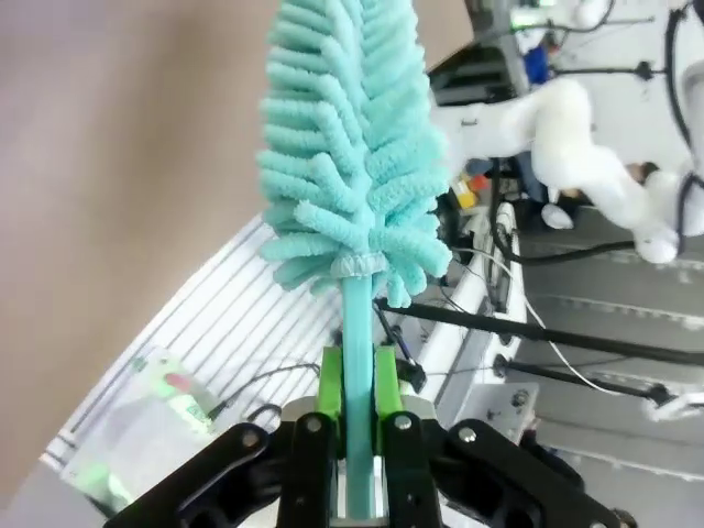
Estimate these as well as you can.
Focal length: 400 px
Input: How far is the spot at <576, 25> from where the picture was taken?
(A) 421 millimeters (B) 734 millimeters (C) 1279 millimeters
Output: (C) 1279 millimeters
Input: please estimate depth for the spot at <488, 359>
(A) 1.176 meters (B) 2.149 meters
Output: (A) 1.176 meters
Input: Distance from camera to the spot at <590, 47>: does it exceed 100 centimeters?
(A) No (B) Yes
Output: (B) Yes
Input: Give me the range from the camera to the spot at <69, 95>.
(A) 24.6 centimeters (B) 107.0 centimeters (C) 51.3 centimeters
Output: (A) 24.6 centimeters
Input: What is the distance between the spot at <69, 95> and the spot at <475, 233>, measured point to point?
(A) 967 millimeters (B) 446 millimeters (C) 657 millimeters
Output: (A) 967 millimeters
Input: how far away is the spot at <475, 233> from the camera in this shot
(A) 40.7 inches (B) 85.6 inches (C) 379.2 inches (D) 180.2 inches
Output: (A) 40.7 inches
